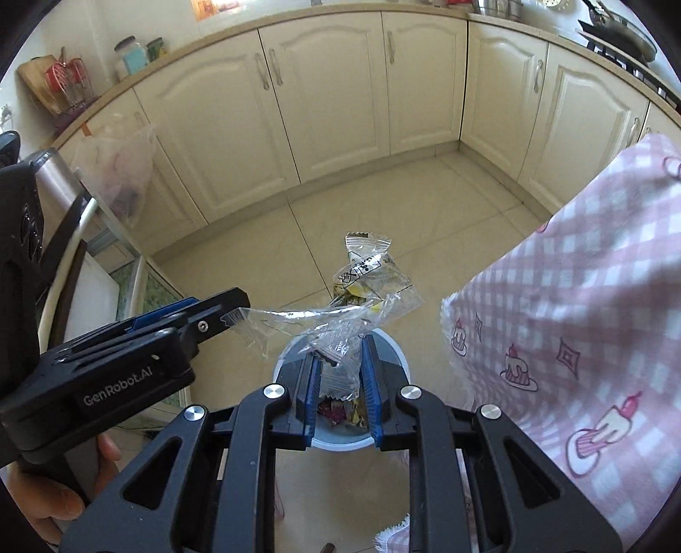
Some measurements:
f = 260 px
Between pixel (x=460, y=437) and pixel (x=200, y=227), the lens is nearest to pixel (x=460, y=437).
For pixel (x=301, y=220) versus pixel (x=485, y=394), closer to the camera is pixel (x=485, y=394).
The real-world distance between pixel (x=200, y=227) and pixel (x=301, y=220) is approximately 44 centimeters.
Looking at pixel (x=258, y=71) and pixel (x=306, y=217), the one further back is pixel (x=306, y=217).
